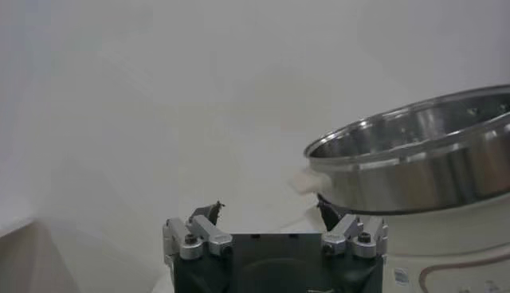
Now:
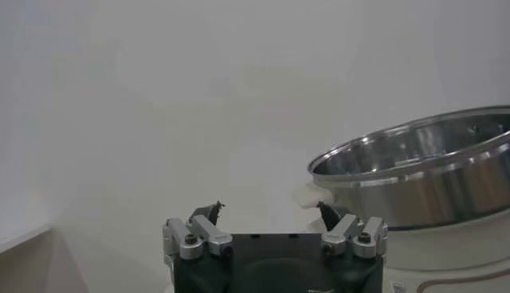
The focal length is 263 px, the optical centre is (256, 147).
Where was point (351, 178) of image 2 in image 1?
[349, 161]
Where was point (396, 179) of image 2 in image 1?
[397, 160]
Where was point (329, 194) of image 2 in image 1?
[327, 179]
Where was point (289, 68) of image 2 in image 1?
[284, 52]
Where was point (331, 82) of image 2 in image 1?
[328, 66]
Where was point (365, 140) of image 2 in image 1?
[363, 124]
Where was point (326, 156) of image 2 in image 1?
[323, 141]
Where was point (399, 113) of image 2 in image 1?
[397, 97]
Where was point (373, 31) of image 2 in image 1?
[371, 12]
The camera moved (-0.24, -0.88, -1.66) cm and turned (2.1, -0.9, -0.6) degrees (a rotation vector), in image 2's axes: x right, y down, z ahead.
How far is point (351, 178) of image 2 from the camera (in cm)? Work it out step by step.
Same point in image 1: (349, 161)
Lens distortion: small
With the camera's turn undone = (349, 161) rotated by (-2.1, 0.9, 0.6) degrees = (354, 172)
Shift in y = 172 - 178 = -6 px, too small to triangulate
Depth ~ 30.2 cm
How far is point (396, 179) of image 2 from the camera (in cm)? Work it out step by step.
Same point in image 1: (397, 160)
Lens distortion: small
With the camera's turn undone = (397, 160) rotated by (-2.1, 0.9, 0.6) degrees = (403, 171)
Shift in y = 171 - 179 = -8 px, too small to triangulate
Depth ~ 27.7 cm
